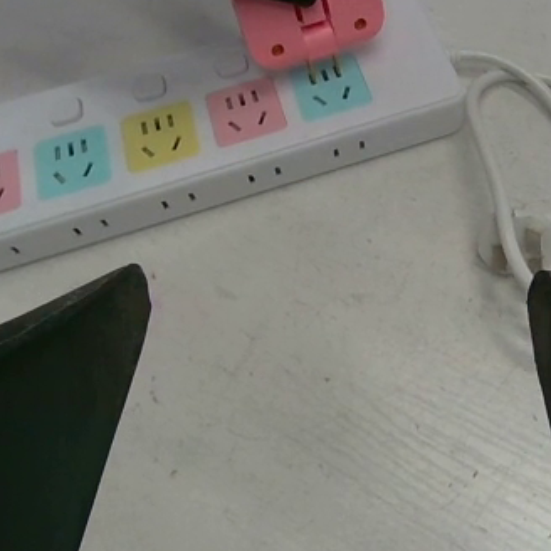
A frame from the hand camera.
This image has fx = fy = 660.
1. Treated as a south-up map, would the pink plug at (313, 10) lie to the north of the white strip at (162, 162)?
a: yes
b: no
b
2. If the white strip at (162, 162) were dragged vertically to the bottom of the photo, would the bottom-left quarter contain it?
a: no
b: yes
b
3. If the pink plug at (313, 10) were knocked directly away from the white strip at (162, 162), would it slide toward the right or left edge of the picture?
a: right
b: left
a
